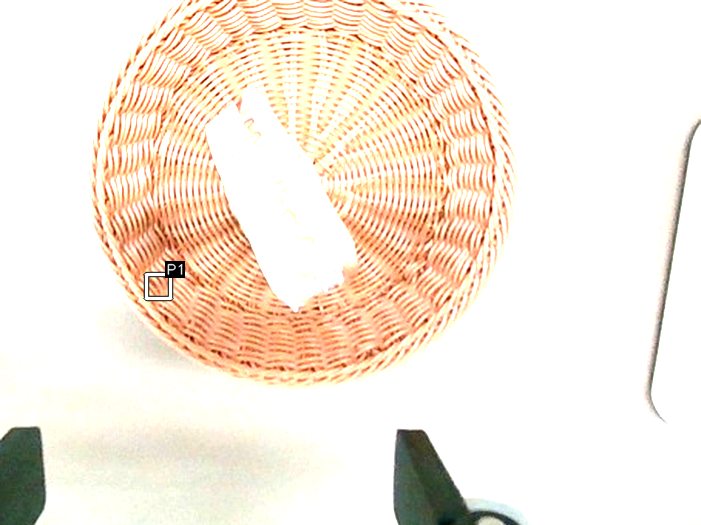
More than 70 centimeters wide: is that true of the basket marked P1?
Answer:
No.
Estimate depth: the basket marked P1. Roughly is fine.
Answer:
About 44 centimeters.
